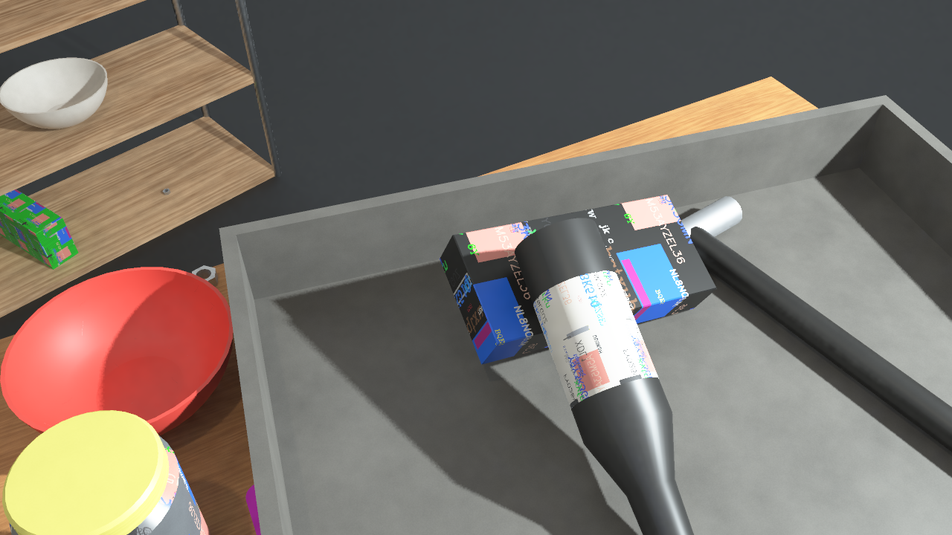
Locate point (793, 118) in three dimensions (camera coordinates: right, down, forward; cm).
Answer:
(28.2, -13.2, 76.3)

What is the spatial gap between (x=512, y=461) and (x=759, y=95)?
537 mm

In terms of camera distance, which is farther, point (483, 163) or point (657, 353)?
point (483, 163)

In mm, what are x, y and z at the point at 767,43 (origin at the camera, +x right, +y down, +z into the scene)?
(741, -571, 2192)

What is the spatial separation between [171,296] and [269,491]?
0.772 ft

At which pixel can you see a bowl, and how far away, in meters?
(120, 349), 0.669 meters

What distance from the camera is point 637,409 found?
1.724ft

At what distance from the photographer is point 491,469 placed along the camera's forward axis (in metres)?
0.592

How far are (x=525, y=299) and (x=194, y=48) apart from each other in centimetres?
136.2

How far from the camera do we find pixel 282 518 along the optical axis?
50.0cm

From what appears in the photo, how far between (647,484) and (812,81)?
5.864 feet

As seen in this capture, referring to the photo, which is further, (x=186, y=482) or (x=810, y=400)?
(x=810, y=400)

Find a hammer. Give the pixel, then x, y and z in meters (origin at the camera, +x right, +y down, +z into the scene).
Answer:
(814,324), at (0.256, 0.043, 0.652)

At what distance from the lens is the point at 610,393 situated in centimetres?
53.0

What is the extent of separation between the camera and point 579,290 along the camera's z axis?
553 mm

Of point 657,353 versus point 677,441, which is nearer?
point 677,441

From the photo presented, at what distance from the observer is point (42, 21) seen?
1352 mm

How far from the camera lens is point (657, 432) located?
52.7cm

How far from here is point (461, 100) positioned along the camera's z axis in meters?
2.022
